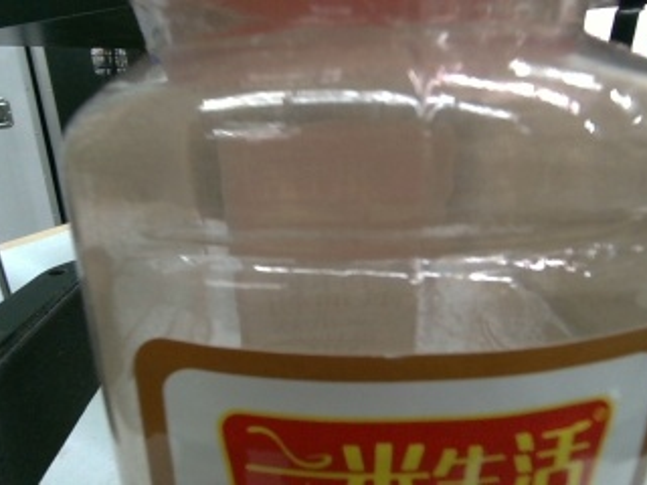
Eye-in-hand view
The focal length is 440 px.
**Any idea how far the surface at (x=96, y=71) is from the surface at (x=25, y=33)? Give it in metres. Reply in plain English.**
The distance from the surface at (x=96, y=71) to the surface at (x=25, y=33) is 1.81 m.

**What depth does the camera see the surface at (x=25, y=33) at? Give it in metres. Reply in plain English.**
The depth of the surface at (x=25, y=33) is 0.24 m.

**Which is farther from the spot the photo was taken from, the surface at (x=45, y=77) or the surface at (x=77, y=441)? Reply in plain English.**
Given the surface at (x=45, y=77) and the surface at (x=77, y=441), the farther one from the lens is the surface at (x=45, y=77).

